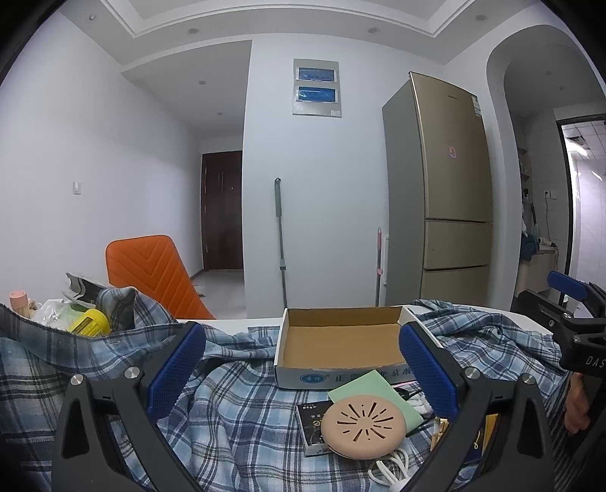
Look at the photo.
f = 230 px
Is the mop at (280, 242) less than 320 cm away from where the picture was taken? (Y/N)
Y
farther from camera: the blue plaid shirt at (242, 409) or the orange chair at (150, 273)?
the orange chair
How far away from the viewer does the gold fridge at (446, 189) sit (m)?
0.966 m
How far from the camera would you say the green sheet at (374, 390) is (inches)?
9.0 in
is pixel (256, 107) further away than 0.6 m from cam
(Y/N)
Y
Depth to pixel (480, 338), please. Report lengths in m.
0.338 m
